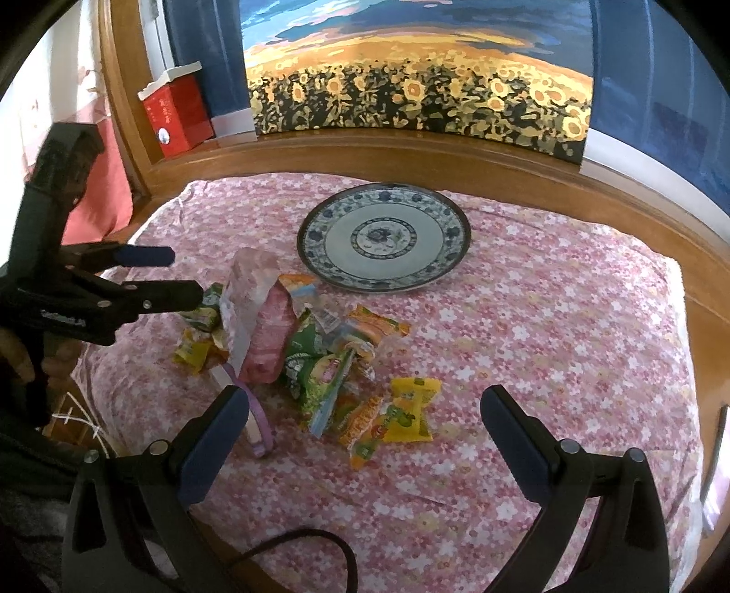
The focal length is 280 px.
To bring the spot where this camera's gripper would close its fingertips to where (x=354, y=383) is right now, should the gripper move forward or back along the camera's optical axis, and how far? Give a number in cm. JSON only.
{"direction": "forward", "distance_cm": 4.3}

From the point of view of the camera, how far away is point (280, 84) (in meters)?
0.313

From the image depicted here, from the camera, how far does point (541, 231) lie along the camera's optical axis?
0.827 ft

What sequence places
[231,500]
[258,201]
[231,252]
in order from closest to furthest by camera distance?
[231,500] → [231,252] → [258,201]

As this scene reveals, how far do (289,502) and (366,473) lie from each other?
0.160ft

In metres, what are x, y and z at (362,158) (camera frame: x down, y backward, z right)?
(-0.187, -0.322, -0.005)

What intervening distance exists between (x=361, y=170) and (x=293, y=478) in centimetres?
34.2

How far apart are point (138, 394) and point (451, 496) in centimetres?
24.6

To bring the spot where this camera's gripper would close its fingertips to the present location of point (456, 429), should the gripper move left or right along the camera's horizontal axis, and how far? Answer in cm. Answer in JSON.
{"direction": "right", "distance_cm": 5.6}

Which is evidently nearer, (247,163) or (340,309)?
(340,309)

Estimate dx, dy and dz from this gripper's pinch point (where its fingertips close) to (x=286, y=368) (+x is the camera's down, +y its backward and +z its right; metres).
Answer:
(0.001, -0.029, -0.048)

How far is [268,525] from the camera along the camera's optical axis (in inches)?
4.54

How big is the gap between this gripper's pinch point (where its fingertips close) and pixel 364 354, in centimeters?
5.0

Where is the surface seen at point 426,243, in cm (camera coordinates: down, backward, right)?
(-6.2, -27.3, 6.1)

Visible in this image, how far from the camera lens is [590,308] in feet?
0.659

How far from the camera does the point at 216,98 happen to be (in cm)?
45.5

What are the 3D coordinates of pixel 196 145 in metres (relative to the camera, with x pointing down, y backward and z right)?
(-0.377, -0.492, -0.397)

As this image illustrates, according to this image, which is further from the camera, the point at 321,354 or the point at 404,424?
the point at 321,354

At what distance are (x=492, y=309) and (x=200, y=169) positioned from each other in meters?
0.563

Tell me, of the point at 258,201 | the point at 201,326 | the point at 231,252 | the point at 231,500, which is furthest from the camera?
the point at 258,201

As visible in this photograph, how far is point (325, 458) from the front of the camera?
152 millimetres

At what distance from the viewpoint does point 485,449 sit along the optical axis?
14.6 cm

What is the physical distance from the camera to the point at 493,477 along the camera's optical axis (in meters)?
0.132

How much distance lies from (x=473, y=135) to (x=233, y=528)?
433 mm

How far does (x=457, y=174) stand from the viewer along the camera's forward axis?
287mm

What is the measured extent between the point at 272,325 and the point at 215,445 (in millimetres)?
76
